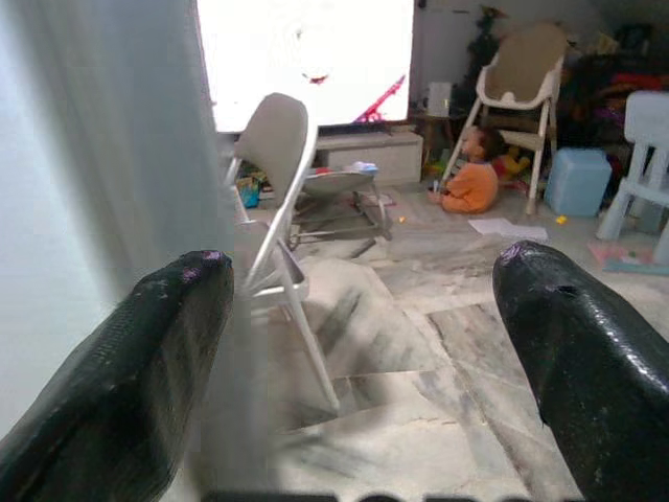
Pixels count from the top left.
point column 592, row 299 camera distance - 69 mm
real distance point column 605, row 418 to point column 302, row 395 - 1080 mm
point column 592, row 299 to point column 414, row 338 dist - 1254 mm
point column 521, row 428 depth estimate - 1002 mm
